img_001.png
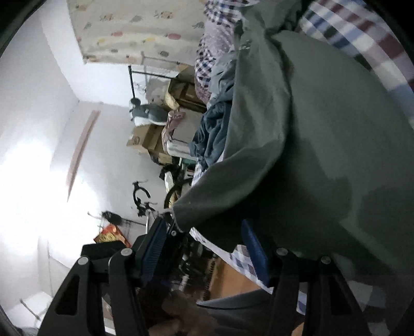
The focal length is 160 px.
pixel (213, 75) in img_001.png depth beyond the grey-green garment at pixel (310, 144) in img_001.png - 17.5 inches
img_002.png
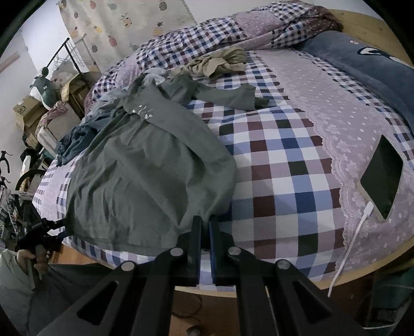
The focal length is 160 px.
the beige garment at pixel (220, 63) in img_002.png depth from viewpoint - 16.3 inches
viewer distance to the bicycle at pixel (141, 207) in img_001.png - 61.4 inches
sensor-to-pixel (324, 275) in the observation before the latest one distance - 2.0 inches
